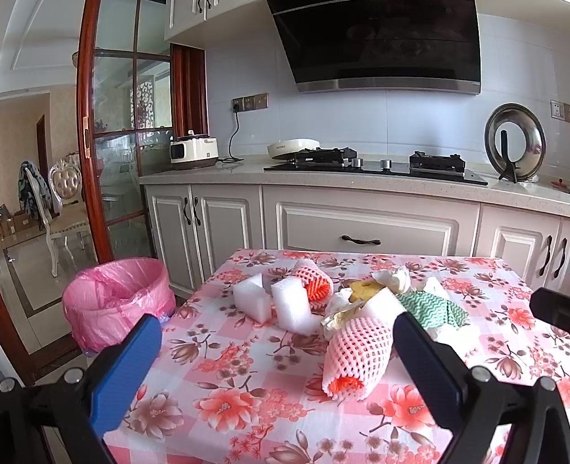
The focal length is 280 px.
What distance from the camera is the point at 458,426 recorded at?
5.4cm

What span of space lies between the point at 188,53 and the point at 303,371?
1976mm

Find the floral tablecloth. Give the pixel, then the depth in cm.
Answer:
(260, 411), 29.8 cm

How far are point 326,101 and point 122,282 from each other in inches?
49.88

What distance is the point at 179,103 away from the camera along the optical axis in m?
1.62

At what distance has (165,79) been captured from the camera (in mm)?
1538

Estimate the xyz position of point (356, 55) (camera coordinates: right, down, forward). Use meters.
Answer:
(0.322, -0.781, 1.031)

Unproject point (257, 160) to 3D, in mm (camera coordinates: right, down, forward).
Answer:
(-154, -414, 1574)

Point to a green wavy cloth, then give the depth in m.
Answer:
(433,309), 0.391 m

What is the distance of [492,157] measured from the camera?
0.89 meters

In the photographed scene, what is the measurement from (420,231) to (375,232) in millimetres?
142

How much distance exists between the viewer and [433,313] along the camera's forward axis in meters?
0.39

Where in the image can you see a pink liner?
[117, 297]

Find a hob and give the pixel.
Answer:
[374,165]

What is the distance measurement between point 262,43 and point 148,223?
130.8 centimetres

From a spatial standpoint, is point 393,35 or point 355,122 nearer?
point 393,35

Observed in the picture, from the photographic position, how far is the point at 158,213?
1381 mm

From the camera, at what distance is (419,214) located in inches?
30.04

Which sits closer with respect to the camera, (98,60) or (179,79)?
(98,60)

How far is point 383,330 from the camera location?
0.35 meters

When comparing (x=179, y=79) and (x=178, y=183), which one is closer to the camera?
(x=178, y=183)

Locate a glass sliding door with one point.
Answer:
[120, 129]
